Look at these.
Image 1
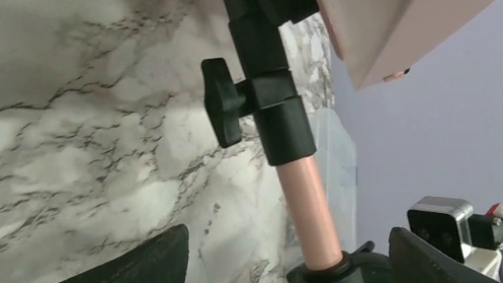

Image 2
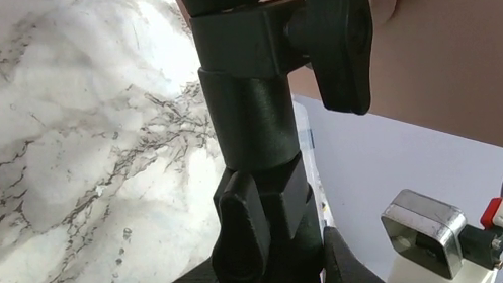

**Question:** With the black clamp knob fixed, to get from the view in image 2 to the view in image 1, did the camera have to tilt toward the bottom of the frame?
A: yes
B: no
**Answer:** A: yes

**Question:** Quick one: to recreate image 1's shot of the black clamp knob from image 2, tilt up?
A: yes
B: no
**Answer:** B: no

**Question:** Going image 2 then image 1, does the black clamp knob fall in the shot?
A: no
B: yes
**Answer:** A: no

